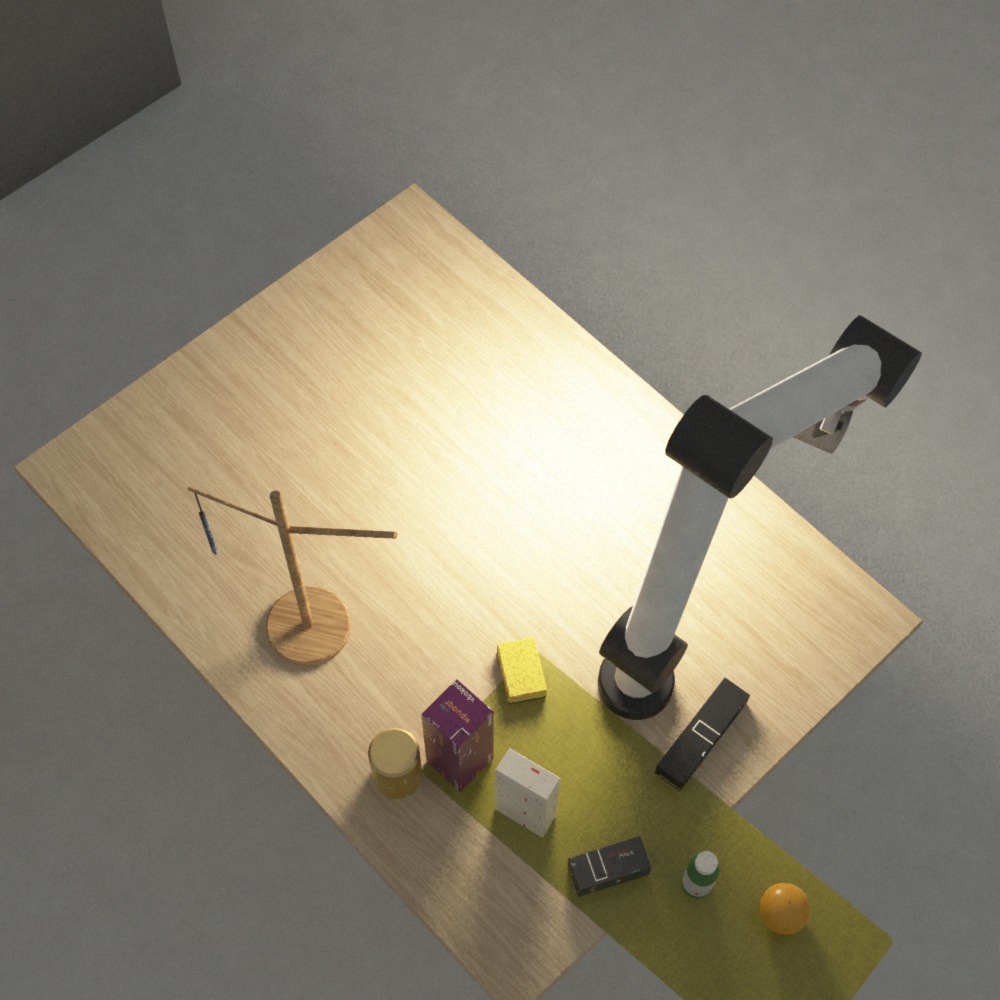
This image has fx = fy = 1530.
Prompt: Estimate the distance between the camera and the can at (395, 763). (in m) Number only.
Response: 2.19

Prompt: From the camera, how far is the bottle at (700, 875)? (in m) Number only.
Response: 2.13

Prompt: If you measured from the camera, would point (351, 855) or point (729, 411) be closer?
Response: point (729, 411)

